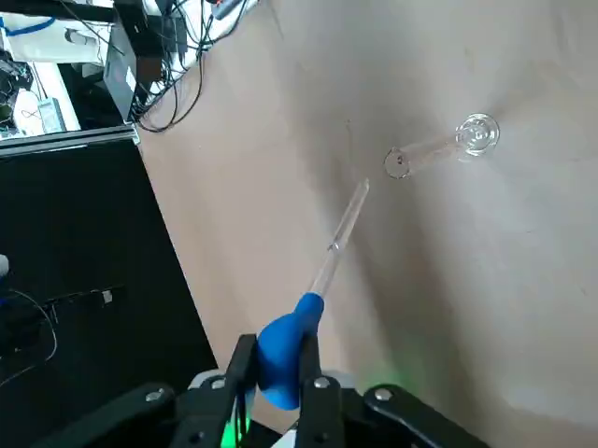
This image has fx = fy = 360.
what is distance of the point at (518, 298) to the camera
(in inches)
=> Approx. 22.2 in.
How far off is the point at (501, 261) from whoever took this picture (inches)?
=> Approx. 22.2 in.
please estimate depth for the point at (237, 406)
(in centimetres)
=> Approx. 11.2 cm.
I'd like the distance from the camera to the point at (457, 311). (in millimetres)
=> Approx. 643 mm.
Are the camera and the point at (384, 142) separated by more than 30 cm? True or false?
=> True.
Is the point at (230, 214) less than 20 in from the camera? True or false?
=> False.
